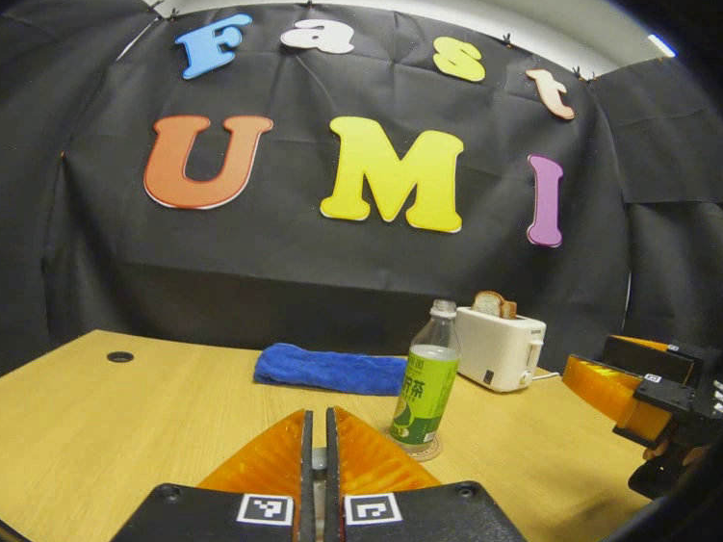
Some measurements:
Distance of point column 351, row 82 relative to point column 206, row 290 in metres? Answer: 0.708
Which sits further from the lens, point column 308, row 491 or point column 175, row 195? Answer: point column 175, row 195
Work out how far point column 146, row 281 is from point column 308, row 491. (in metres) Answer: 0.671
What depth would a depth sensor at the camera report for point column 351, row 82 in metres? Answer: 0.689
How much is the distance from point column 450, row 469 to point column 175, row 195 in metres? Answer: 0.755
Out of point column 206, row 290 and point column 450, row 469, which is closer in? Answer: point column 450, row 469
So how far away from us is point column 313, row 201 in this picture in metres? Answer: 0.651
